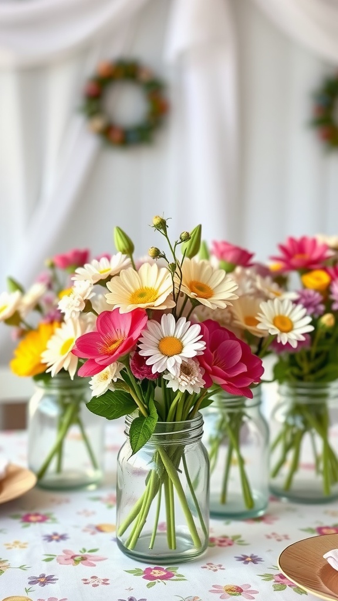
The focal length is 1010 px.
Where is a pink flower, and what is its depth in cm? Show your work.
Position in the image: (227, 360)
Endpoints: (201, 323), (252, 397)
Size in the image = √((252 − 201)² + (397 − 323)²) = 90 px
Real size ≈ 9.1 cm
Distance = focal length × real size / size in the image = 1010 × 9.1 / 90 = 102.1 cm
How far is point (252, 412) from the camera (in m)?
1.232
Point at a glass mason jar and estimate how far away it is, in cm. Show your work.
Position in the image: (164, 494)
Endpoints: (157, 562), (171, 422)
Size in the image = √((171 − 157)² + (562 − 422)²) = 141 px
Real size ≈ 14.8 cm
Distance = focal length × real size / size in the image = 1010 × 14.8 / 141 = 106.0 cm
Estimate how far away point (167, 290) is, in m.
1.005
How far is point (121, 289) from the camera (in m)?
1.019
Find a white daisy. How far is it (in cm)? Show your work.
Position in the image: (141, 289)
Endpoints: (105, 295), (172, 284)
Size in the image = √((172 − 105)² + (295 − 284)²) = 68 px
Real size ≈ 6.8 cm
Distance = focal length × real size / size in the image = 1010 × 6.8 / 68 = 101.0 cm
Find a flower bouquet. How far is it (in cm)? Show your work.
Position in the image: (160, 382)
Endpoints: (152, 221), (165, 560)
Size in the image = √((165 − 152)² + (560 − 221)²) = 339 px
Real size ≈ 34.8 cm
Distance = focal length × real size / size in the image = 1010 × 34.8 / 339 = 103.7 cm
